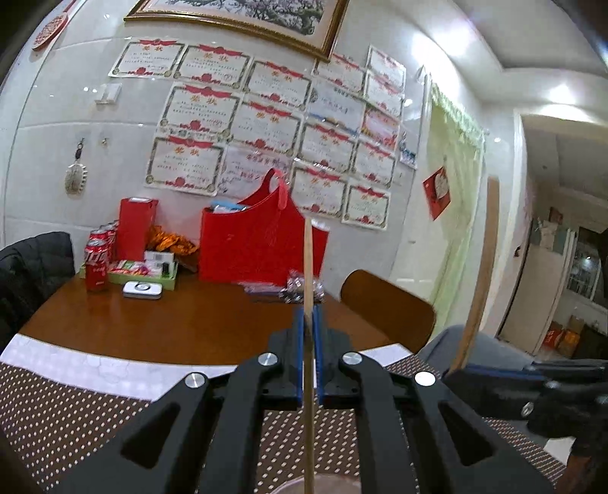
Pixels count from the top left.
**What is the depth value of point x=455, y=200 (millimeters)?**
About 1616 millimeters.

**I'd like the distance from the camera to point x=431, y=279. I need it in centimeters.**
Point x=431, y=279 sits about 171.4 centimeters away.

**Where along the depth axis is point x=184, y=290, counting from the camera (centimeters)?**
54.9 centimeters from the camera.

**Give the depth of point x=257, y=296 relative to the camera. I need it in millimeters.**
It's roughly 640 millimeters from the lens.

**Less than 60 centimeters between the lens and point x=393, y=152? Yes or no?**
no

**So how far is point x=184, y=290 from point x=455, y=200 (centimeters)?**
approx 195.7 centimeters

